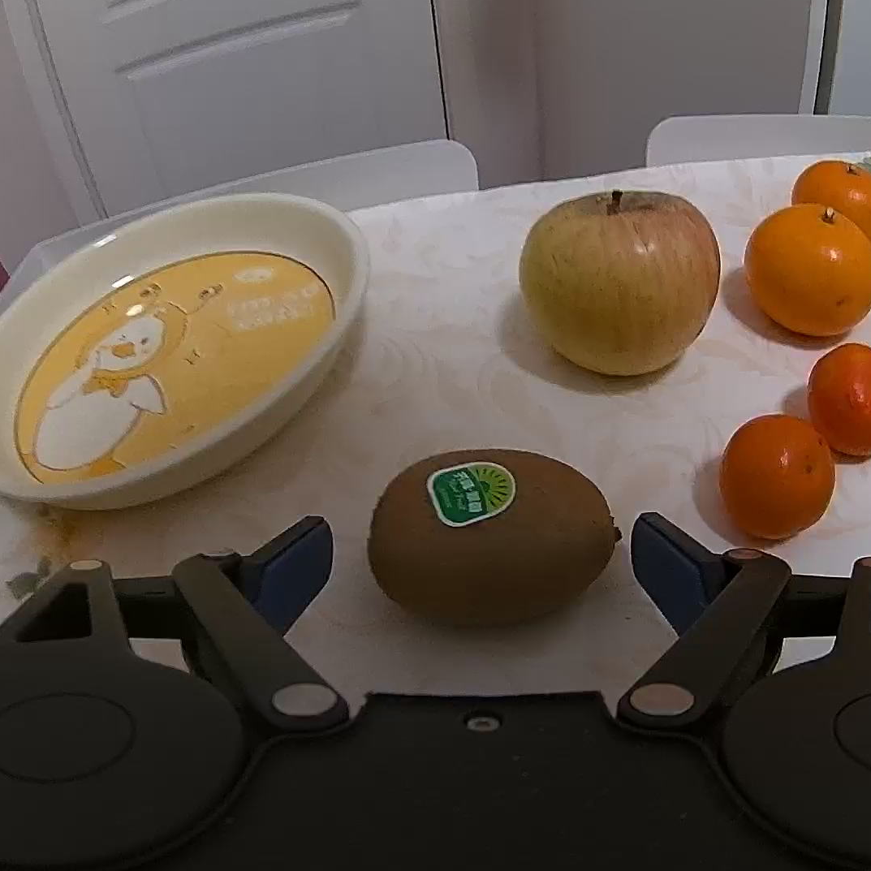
If the robot picked up the kiwi, which horizontal direction would it need to carry it to reach the bowl at [178, 340]?
Left
To place the kiwi at the large apple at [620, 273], would a person move it down or up in the picture?
Up
To end up at the bowl at [178, 340], should the large apple be nudged left or right?
Left
I'm curious, is the large apple narrower than 2.8 cm? Answer yes or no.
No
